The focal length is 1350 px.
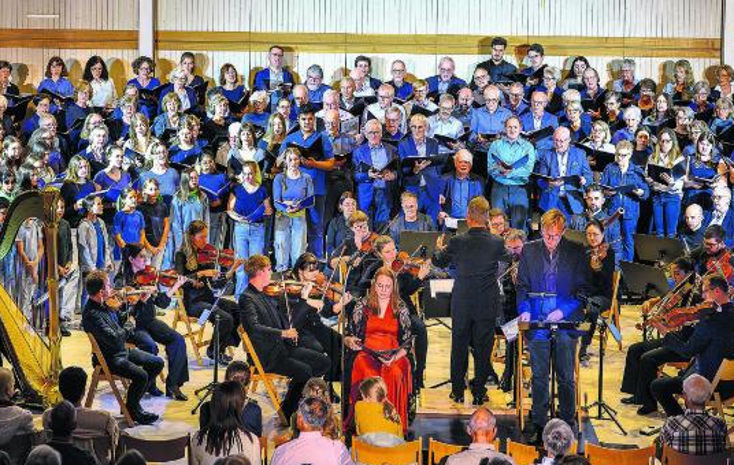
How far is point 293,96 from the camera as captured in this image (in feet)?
47.6

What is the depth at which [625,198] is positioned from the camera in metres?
13.6

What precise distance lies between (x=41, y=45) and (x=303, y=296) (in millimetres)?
9698

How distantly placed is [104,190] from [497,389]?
4.32m

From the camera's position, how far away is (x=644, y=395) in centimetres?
965

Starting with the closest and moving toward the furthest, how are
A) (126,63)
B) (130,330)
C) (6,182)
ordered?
(130,330)
(6,182)
(126,63)

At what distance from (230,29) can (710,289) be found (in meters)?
10.4

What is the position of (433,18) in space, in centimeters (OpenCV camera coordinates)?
(88, -284, 1797)

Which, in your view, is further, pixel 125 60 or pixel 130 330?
pixel 125 60

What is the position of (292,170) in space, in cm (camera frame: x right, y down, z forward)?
(-70, -58, 1263)

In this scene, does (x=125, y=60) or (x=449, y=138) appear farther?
(x=125, y=60)

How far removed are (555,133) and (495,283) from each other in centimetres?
417

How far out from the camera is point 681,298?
9495 millimetres

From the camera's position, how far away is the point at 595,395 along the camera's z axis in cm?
1000

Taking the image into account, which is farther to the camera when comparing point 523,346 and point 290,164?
point 290,164

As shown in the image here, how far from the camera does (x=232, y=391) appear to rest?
264 inches

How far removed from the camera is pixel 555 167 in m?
13.3

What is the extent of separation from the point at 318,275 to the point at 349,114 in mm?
4983

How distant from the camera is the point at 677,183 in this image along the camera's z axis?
13421 millimetres

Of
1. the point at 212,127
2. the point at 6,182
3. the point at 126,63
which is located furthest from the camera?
the point at 126,63

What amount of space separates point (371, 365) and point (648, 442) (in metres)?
1.92

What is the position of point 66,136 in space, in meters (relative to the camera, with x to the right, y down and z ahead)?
(-3.21, -1.03, 14.32)

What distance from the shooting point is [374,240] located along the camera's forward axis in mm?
9521
